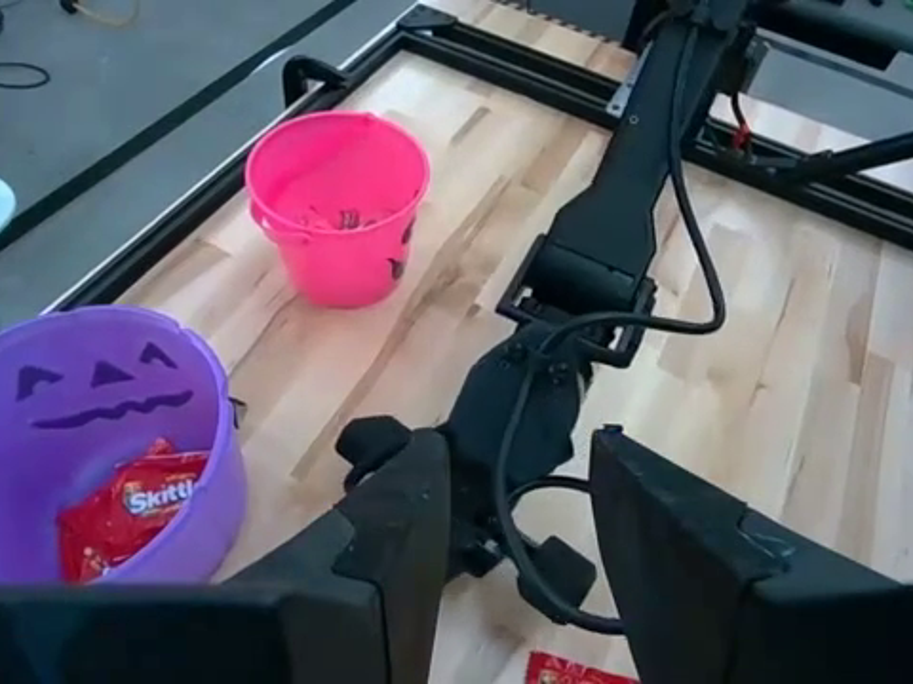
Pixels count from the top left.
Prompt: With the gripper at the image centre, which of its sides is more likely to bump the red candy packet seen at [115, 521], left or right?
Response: left

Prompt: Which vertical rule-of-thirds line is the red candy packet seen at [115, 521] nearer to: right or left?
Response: left

